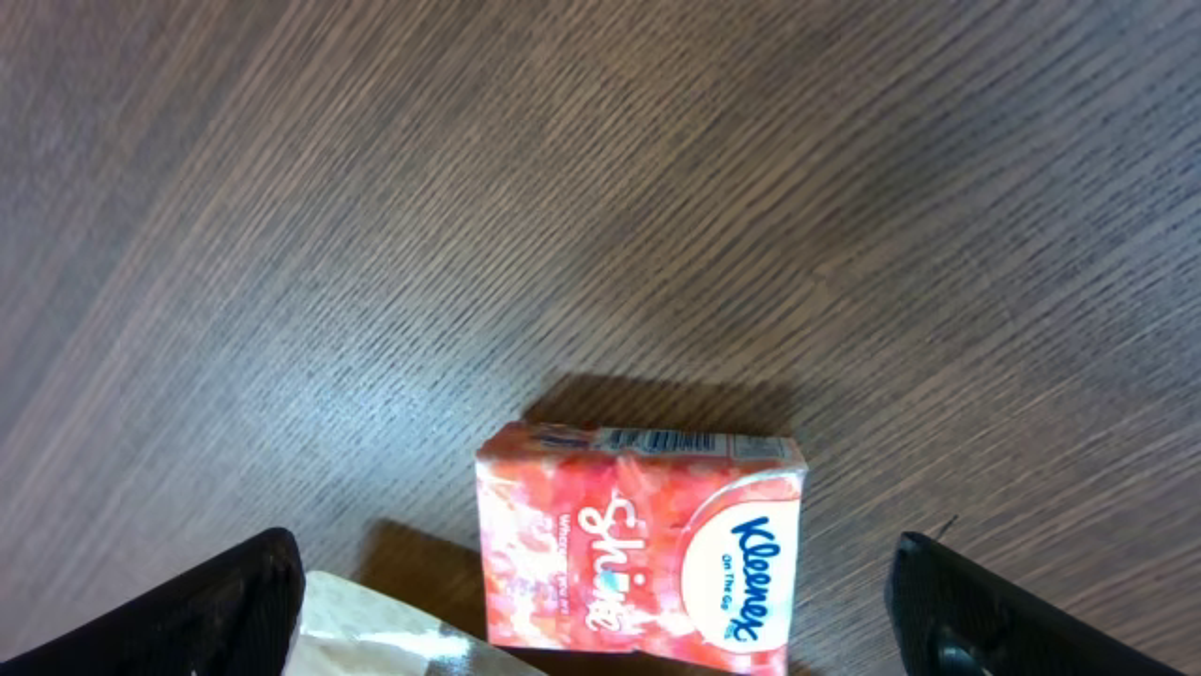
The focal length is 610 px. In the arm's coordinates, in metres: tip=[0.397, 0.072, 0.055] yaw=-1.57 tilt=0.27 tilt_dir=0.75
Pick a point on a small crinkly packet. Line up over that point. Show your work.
Small crinkly packet: at (640, 519)
Where the gripper would land: (630, 451)
Error right in the picture ≈ 0.004 m
Error up in the picture ≈ -0.013 m
Picture right, in the arm's axes = (cos(yaw), sin(yaw)) = (cos(-1.57), sin(-1.57)) = (0.001, -1.000)
Picture up, in the arm's axes = (-sin(yaw), cos(yaw)) = (1.000, 0.001)
Move = error right × picture right + error up × picture up = 0.004 × (0.001, -1.000) + (-0.013) × (1.000, 0.001) = (-0.013, -0.004) m
New position = tip + move = (0.397, 0.072) + (-0.013, -0.004) = (0.384, 0.068) m
Length of the move = √((-0.013)² + (-0.004)²) = 0.014 m
Lined up before the move (within 0.02 m)? 0.014 < 0.02, so yes
